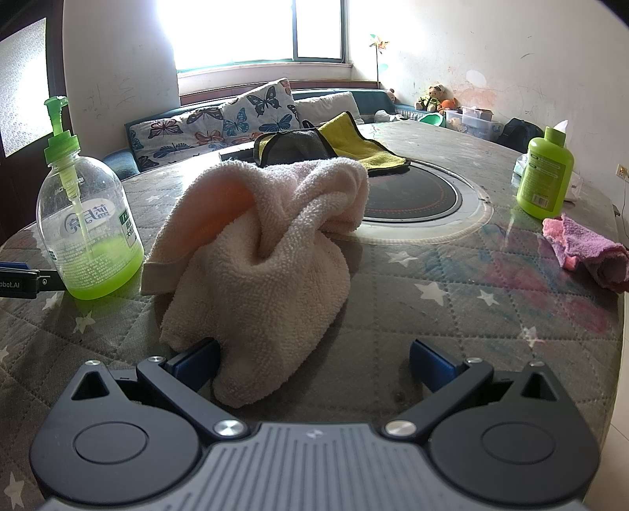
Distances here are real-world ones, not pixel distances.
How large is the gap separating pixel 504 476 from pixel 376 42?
11.041ft

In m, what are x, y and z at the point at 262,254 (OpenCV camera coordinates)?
(-0.025, -0.009, 0.142)

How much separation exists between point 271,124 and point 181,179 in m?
1.679

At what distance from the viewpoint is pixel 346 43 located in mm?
2681

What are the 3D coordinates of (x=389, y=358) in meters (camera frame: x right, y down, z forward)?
(0.043, 0.049, 0.159)

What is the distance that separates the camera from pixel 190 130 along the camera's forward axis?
1.562 metres

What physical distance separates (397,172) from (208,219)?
359mm

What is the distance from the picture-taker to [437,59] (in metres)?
2.004

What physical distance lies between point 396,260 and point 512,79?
8.387 ft

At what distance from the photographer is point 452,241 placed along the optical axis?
0.848ft

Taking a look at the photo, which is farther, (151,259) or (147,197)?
(147,197)

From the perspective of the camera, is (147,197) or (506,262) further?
(147,197)

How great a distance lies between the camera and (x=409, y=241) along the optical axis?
10.18 inches

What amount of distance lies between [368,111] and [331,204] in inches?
105.40

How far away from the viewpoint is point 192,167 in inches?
18.83

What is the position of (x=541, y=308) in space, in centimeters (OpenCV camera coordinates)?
(18.2, 2.8, 18.2)

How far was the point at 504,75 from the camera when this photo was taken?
1.602 meters

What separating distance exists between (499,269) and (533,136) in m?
2.243

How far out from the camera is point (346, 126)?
1.741ft

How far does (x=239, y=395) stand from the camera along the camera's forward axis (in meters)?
0.125

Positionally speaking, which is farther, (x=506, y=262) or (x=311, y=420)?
(x=506, y=262)

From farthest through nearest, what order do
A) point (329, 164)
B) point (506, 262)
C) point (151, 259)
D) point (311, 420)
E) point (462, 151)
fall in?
point (462, 151), point (506, 262), point (329, 164), point (151, 259), point (311, 420)

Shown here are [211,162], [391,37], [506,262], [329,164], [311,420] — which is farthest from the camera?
[391,37]
